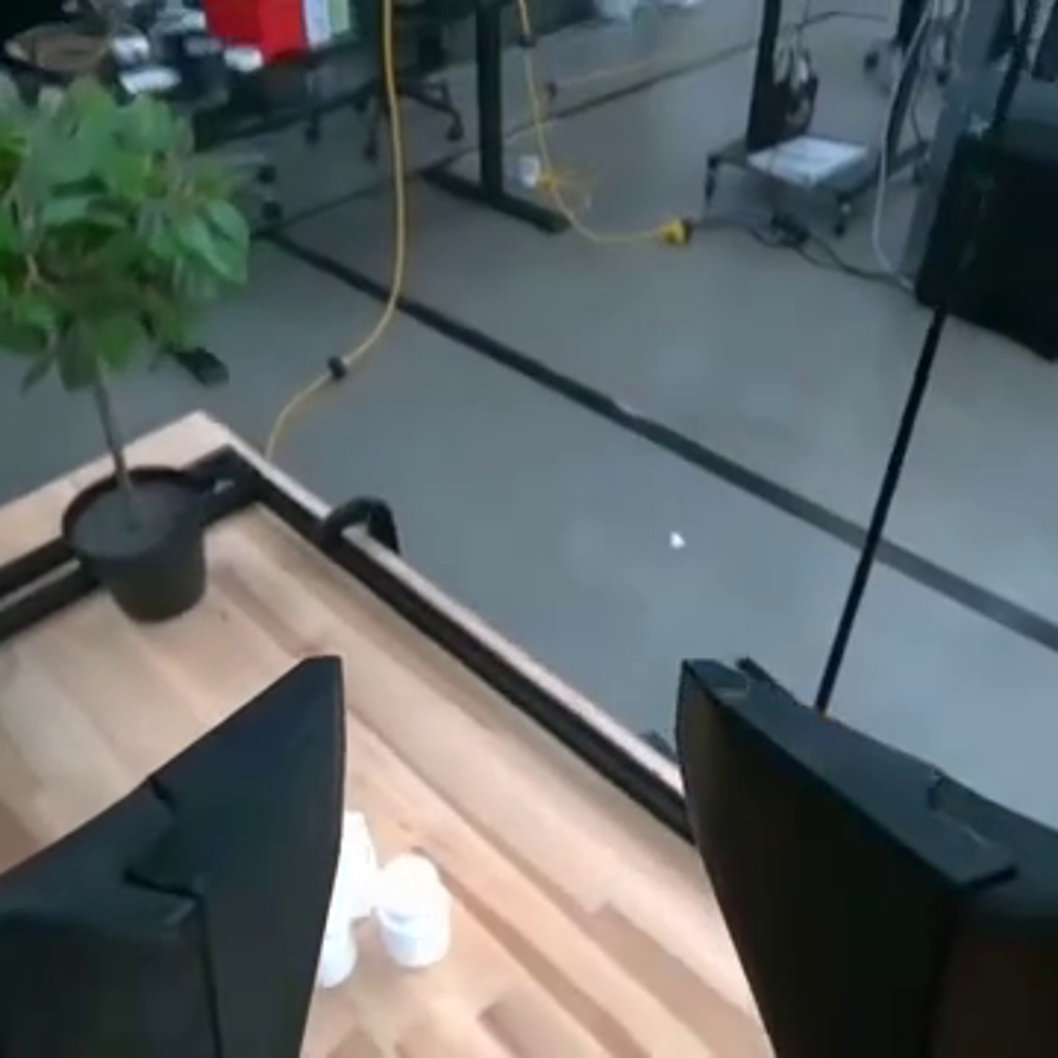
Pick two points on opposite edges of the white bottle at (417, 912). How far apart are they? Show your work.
Actual size ~ 4.7 cm
Edges: (374, 912), (451, 912)
Size in the image = 451 - 374 = 77 px
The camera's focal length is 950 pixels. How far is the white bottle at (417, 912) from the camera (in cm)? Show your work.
Distance from the camera = focal length * actual size / size in the image = 950 * 4.7 / 77 = 58.0 cm
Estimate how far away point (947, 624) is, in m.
1.90
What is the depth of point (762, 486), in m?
2.27
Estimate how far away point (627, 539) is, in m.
2.16
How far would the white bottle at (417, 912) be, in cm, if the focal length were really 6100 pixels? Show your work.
Distance from the camera = focal length * actual size / size in the image = 6100 * 4.7 / 77 = 372.3 cm
